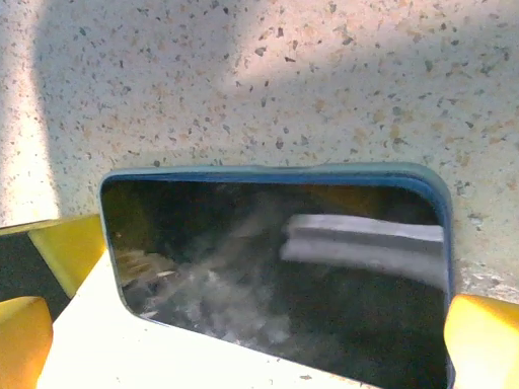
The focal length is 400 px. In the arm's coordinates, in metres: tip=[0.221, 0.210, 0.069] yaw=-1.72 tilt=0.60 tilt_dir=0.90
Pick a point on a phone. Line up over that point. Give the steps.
Phone: pixel (317, 267)
Spot straight below the gripper: (328, 243)
Gap right in the image ≈ -0.003 m
Gap up in the image ≈ -0.011 m
Image right, in the arm's axes = (cos(yaw), sin(yaw)) = (cos(-1.72), sin(-1.72)) = (-0.149, -0.989)
Image up, in the arm's axes = (-sin(yaw), cos(yaw)) = (0.989, -0.149)
Move = gap right · image right + gap up · image up = -0.003 · (-0.149, -0.989) + (-0.011) · (0.989, -0.149) = (-0.010, 0.005) m
Target = tip + move = (0.221, 0.210) + (-0.010, 0.005) = (0.211, 0.215) m
Distance to move = √((-0.010)² + 0.005²) = 0.011 m
Lined up to begin with (within 0.02 m)? 0.011 < 0.02, so yes
